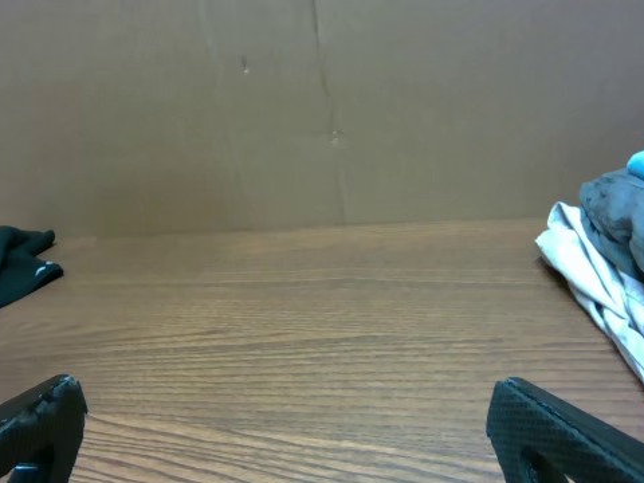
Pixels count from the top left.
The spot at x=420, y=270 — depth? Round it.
Looks like 20 inches.

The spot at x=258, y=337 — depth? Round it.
Looks like 17 inches.

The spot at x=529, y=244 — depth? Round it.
Looks like 21 inches.

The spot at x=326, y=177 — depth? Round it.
Looks like 24 inches.

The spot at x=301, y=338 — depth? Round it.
Looks like 17 inches.

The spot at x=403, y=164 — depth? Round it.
Looks like 23 inches.

